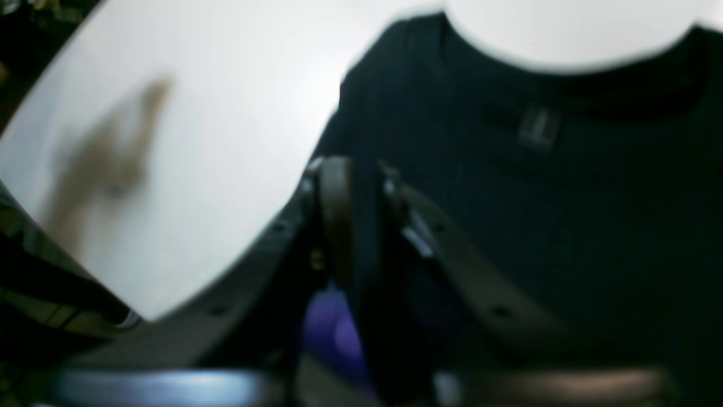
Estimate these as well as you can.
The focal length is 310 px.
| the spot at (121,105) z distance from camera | 35.4 cm |
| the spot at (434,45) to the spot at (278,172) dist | 16.3 cm |
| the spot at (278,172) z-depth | 25.1 cm |
